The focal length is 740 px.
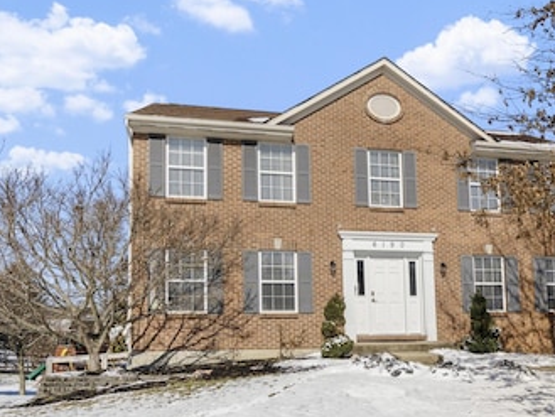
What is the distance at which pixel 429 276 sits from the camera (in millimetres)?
18325

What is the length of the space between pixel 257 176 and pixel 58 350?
1759 cm

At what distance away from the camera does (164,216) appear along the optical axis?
52.3ft

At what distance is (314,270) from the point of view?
17757 millimetres

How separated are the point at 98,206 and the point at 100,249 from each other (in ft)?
2.73

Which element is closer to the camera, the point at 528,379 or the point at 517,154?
the point at 528,379

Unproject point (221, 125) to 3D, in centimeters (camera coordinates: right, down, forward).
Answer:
(-126, -191, 1753)

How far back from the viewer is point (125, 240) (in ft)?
49.6

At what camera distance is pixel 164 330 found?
55.1 ft

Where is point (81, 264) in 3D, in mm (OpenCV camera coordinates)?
(-3616, 1046, 14474)

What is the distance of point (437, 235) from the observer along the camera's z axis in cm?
1855

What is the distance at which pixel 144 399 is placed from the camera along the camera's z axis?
40.7 feet

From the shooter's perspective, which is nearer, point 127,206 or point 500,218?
point 127,206

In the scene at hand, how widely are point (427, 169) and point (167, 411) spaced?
10.5 meters

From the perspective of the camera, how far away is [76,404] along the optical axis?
513 inches

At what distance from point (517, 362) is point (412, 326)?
3.66 metres

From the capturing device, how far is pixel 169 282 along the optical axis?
16611 millimetres

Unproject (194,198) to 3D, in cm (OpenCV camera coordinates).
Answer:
(-187, -23, 1752)

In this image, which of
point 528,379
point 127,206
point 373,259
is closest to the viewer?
point 528,379

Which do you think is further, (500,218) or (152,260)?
(500,218)

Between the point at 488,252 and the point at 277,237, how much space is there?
5.58 meters

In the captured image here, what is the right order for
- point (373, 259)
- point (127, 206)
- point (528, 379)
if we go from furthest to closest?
1. point (373, 259)
2. point (127, 206)
3. point (528, 379)

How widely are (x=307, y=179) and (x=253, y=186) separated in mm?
1322
